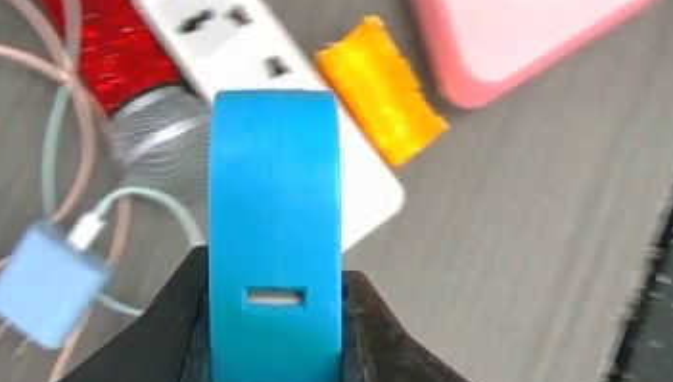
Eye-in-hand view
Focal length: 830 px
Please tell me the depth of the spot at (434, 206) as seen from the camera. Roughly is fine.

About 422 millimeters.

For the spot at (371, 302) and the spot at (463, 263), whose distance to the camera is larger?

The spot at (463, 263).

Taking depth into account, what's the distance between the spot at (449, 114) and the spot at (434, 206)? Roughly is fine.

About 48 millimeters.

